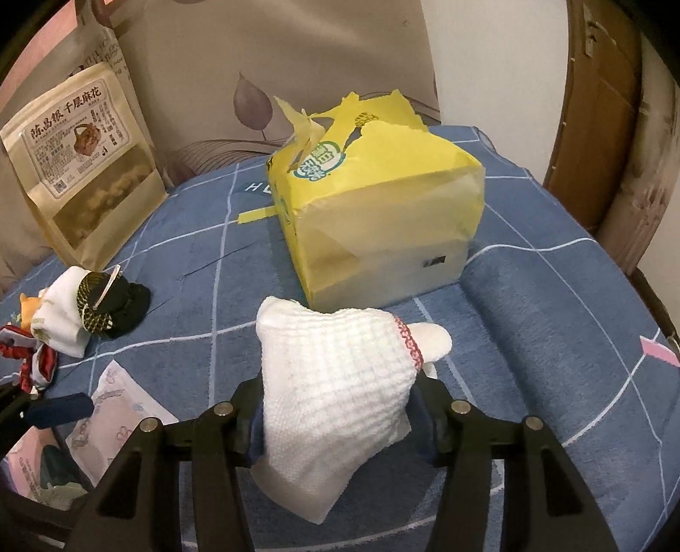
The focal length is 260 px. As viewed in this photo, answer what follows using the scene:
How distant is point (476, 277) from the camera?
0.147 m

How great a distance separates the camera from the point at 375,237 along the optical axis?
4.44 inches

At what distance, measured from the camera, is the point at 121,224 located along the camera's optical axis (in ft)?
0.779

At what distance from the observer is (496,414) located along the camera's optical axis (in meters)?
0.096

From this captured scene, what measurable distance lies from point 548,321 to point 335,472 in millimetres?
132

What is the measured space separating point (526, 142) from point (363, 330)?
610 millimetres

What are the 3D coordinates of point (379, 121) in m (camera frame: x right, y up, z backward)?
(0.018, 0.070, -0.103)

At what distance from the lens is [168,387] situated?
0.398ft

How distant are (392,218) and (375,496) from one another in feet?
0.389

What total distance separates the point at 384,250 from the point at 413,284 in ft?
0.121

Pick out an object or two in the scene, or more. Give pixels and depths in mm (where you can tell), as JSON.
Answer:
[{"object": "yellow tissue package", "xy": [374, 212], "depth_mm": 104}, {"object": "folded white waffle cloth", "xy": [335, 384], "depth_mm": 83}, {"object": "brown snack bag", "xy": [82, 170]}]

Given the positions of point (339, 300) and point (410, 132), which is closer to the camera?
point (410, 132)

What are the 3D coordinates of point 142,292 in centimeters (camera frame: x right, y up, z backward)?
(-15.6, -1.1, -16.6)

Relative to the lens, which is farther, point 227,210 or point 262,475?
point 227,210

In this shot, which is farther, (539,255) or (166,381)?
(539,255)

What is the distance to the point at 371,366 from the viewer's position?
86mm

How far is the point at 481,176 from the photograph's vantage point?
0.111m

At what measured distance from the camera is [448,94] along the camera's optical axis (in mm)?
326
